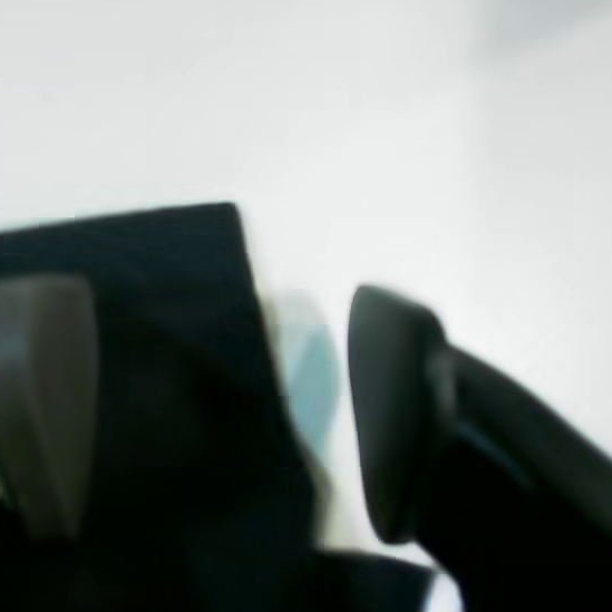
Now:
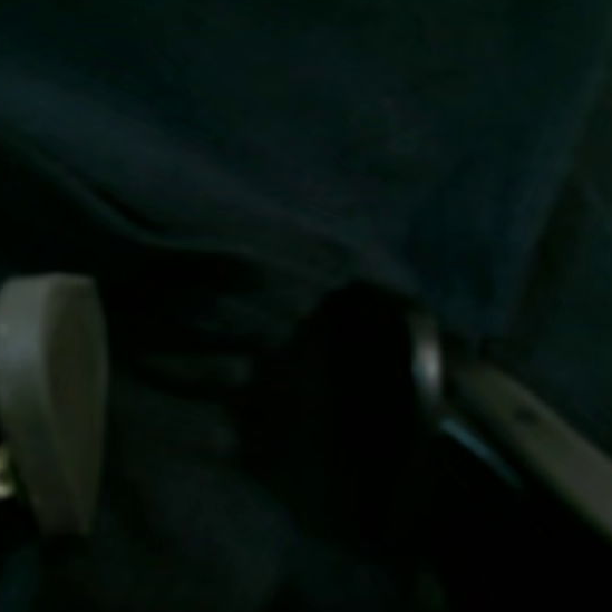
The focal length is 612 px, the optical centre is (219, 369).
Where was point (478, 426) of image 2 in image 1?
on the gripper
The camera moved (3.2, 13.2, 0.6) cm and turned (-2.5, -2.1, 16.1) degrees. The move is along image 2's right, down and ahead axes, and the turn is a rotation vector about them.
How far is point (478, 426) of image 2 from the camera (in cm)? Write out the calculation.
Same point in image 1: it moves with the camera, so can't triangulate
Depth by eye ~ 7.6 cm
